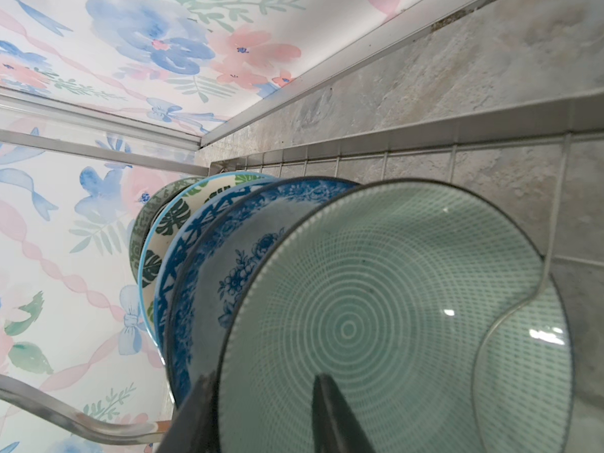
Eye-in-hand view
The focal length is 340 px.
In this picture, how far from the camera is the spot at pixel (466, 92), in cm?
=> Its depth is about 19.3 centimetres.
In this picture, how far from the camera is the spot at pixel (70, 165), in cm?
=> Its depth is about 65.5 centimetres.
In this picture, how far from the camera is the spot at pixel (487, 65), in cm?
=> Its depth is about 18.4 centimetres.
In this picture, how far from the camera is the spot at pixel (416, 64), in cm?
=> Its depth is about 22.4 centimetres.
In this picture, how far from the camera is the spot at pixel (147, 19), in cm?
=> Its depth is about 31.3 centimetres.
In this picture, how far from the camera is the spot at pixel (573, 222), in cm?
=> Its depth is about 15.0 centimetres.
